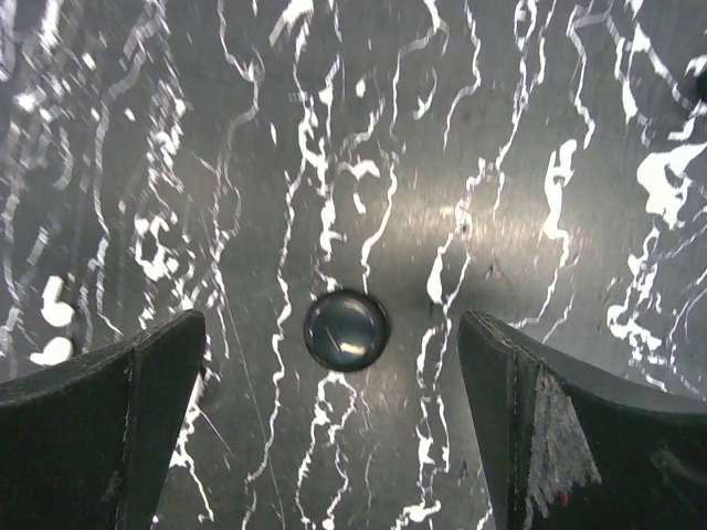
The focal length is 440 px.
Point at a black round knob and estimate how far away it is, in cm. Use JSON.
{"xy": [347, 325], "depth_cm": 24.3}
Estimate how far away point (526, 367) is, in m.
0.094
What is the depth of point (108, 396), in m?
0.088
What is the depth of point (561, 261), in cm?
23.9
